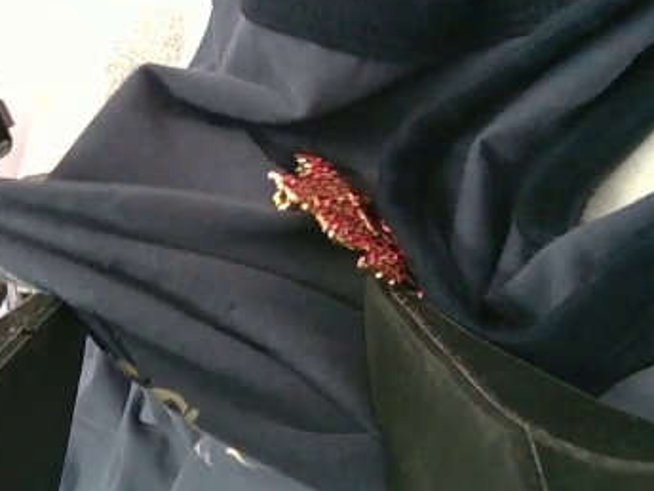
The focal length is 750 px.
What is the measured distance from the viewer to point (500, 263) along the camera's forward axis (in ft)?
0.527

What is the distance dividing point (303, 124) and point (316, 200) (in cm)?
2.4

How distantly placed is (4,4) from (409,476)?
70.3 centimetres

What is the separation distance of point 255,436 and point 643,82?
0.101 meters

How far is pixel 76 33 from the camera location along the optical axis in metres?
0.590

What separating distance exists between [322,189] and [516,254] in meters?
0.042

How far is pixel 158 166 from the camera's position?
15.1 cm

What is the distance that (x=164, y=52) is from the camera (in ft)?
1.337

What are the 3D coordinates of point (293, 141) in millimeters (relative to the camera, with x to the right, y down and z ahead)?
(-8, -23, 164)

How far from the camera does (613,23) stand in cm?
14.6

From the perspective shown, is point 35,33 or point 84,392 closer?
point 84,392

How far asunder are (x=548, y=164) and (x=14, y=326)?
0.350ft

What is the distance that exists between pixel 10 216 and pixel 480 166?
0.093 m

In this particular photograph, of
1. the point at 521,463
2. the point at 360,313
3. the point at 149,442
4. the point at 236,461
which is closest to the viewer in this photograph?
the point at 521,463

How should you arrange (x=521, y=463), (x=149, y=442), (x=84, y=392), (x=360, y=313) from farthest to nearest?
(x=84, y=392), (x=149, y=442), (x=360, y=313), (x=521, y=463)

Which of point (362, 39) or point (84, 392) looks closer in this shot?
point (362, 39)

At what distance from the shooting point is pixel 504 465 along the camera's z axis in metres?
0.078

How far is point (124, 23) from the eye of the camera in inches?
19.01

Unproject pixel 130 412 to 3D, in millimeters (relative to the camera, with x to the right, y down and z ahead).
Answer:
(-83, 70, 310)

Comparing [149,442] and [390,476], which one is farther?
[149,442]

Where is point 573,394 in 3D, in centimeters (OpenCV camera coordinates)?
(2.9, 1.7, 9.4)

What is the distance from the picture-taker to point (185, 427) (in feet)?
0.948

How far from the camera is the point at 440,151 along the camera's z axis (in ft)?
0.535
